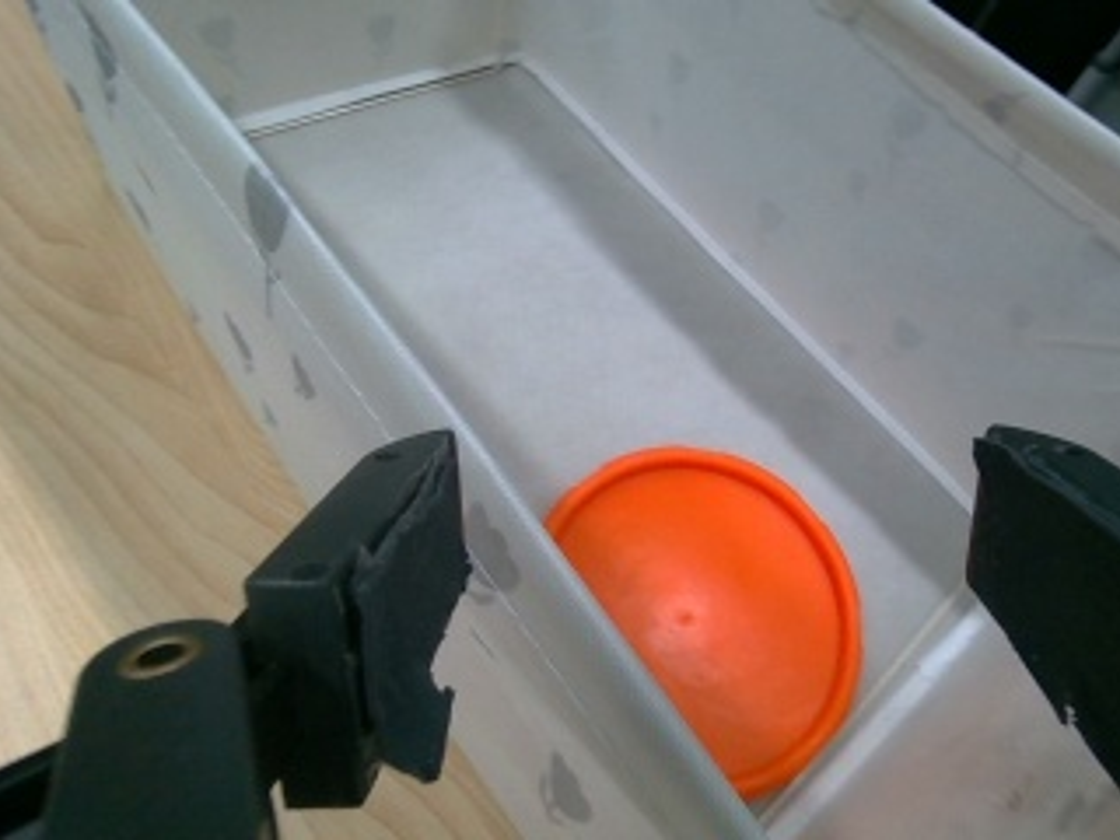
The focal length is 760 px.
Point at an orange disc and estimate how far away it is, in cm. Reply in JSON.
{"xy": [712, 614], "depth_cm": 33.8}
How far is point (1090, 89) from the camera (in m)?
1.401
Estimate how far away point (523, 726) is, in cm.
18.7
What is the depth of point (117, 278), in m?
0.367
